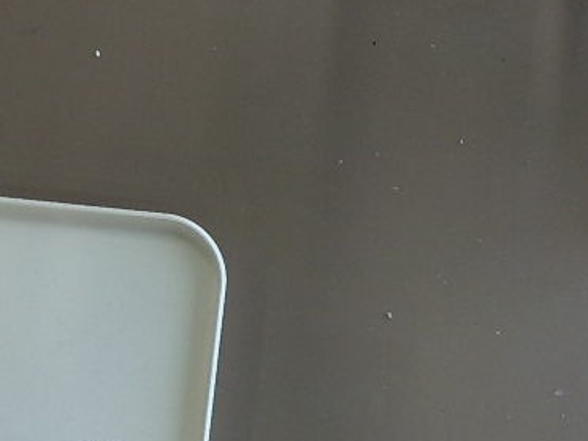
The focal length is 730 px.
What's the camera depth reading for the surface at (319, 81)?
39.3 centimetres
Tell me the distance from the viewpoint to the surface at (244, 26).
39.9 centimetres
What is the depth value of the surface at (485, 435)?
37.5 centimetres
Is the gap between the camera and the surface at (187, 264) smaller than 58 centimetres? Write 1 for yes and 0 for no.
1
